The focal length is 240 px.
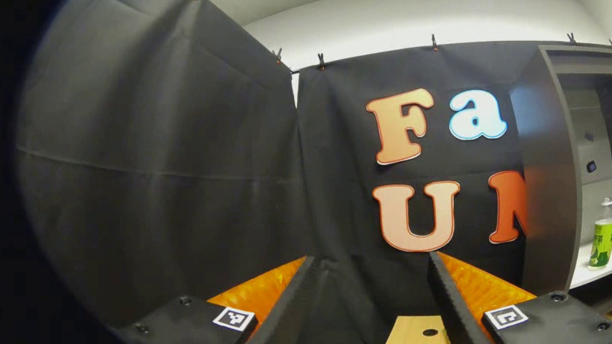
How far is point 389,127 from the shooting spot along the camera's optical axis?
905mm

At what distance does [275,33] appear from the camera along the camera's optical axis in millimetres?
1787

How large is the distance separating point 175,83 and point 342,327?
1.158 meters

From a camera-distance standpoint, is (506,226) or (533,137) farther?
(506,226)

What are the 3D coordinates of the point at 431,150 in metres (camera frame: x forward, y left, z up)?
(0.814, -0.476, 0.089)

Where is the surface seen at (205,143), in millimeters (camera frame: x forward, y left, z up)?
(584, 267, 75)

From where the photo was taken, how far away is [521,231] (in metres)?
0.580

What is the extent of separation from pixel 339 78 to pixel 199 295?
43.48 inches

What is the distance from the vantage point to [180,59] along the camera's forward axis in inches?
19.29

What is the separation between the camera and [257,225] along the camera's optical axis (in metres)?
0.711

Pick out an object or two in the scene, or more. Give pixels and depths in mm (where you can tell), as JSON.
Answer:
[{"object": "open cabinet", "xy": [551, 176], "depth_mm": 341}, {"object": "bottle", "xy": [602, 234]}]

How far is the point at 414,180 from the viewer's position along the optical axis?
84.1 cm

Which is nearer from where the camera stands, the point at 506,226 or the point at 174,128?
the point at 174,128

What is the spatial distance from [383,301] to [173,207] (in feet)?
3.036

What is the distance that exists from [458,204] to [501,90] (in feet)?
1.861

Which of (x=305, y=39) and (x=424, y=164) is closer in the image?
(x=424, y=164)

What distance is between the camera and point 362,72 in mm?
1000

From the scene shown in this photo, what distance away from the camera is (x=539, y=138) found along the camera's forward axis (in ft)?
1.254
